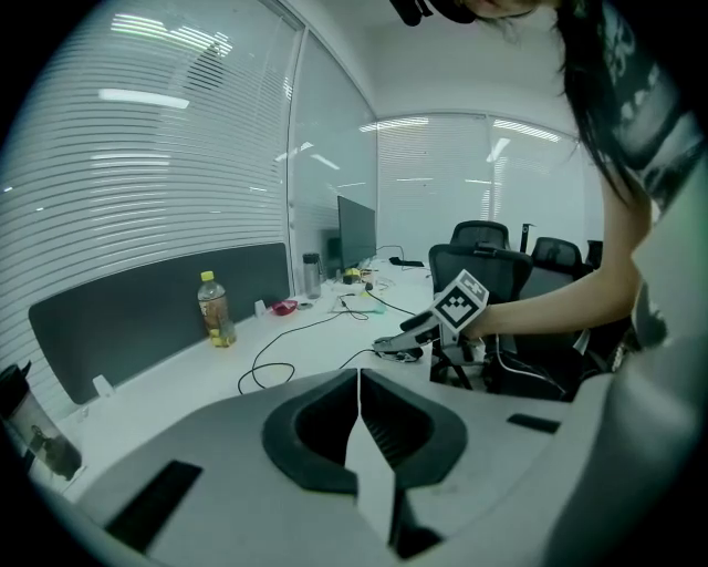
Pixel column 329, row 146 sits 85.0 cm from the camera.
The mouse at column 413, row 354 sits 35.9 cm from the camera.
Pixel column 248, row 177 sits 47.7 cm from the camera.
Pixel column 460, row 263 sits 75.7 cm from the camera.
